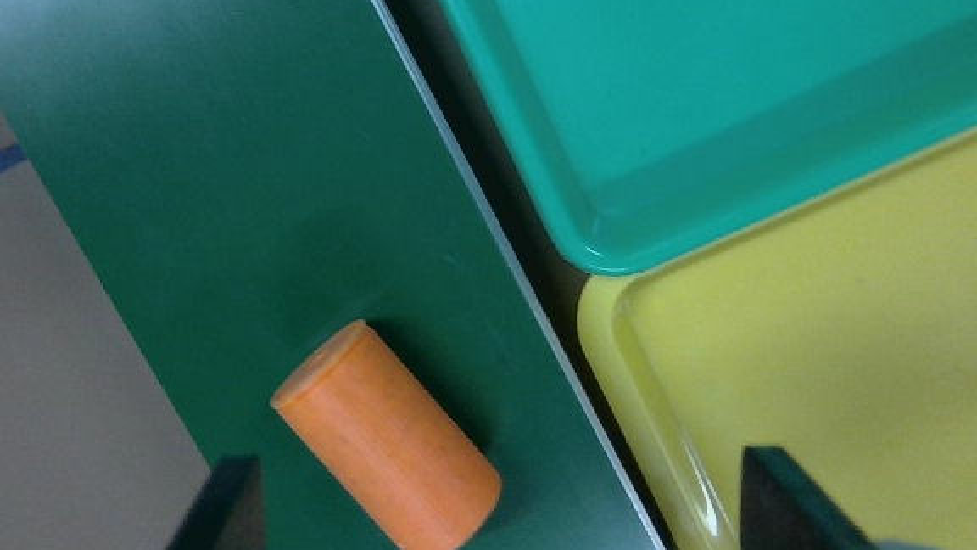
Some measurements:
is the plain orange cylinder near column 353, row 401 more right than the gripper fingers
Answer: no
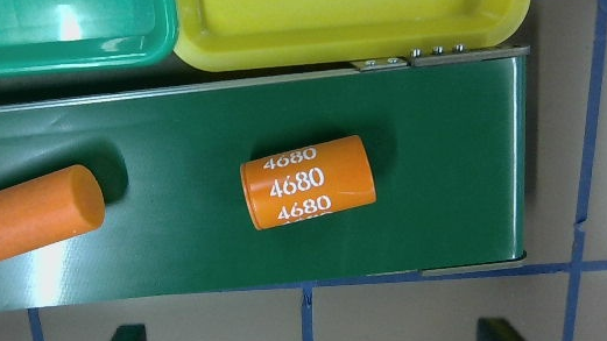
is the plain orange cylinder near column 54, row 207 more right than the gripper fingers
Answer: no
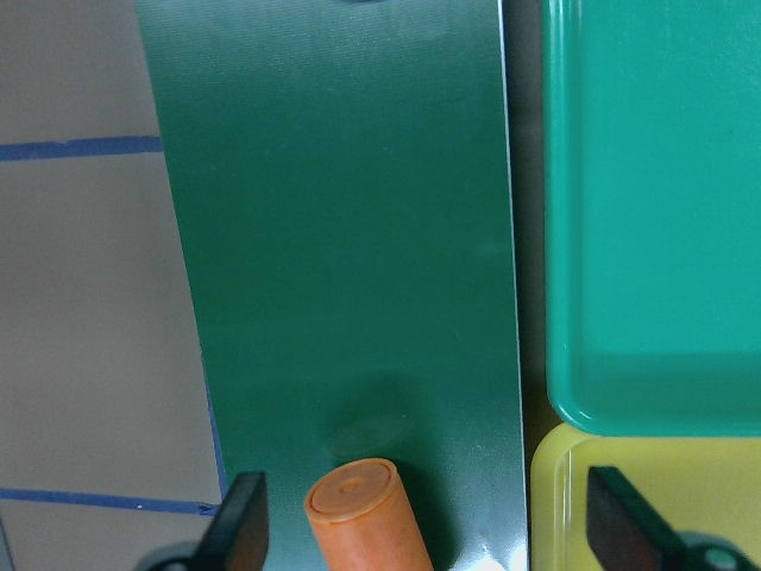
is the plain orange cylinder near column 360, row 516 more right than the gripper fingers
Answer: no
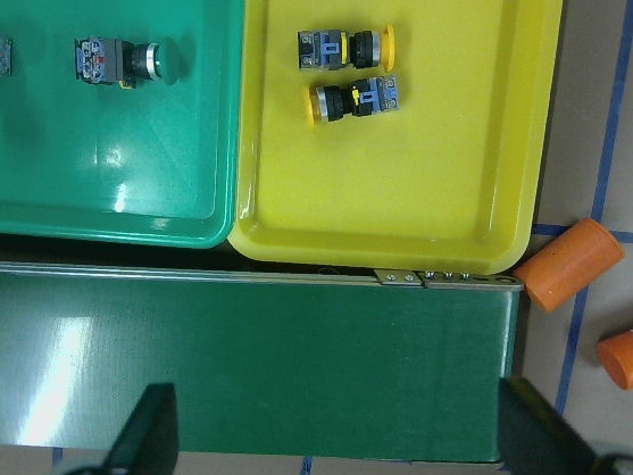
is the plain orange cylinder near column 585, row 250 more right than the gripper fingers
Answer: yes
